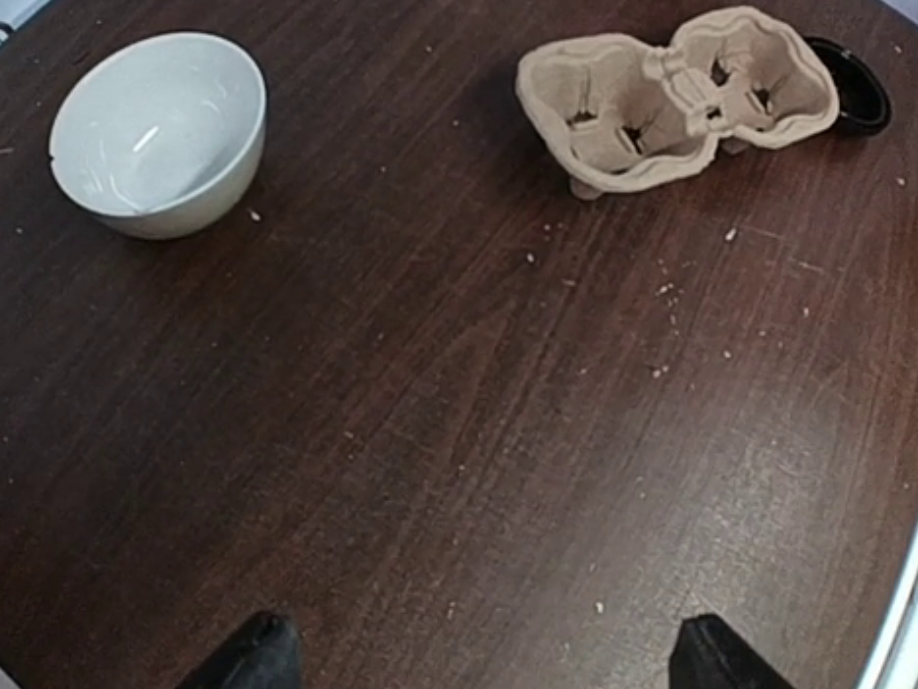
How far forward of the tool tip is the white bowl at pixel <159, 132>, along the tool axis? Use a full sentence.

Ignoring sideways offset, the white bowl at pixel <159, 132> is ahead of the fingertips along the tool axis by 27.9 centimetres.

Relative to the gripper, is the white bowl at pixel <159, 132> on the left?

yes

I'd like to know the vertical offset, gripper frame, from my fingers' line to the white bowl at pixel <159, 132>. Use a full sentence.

Seen from the wrist camera, the white bowl at pixel <159, 132> sits off the gripper axis vertically, at 4.1 centimetres up.

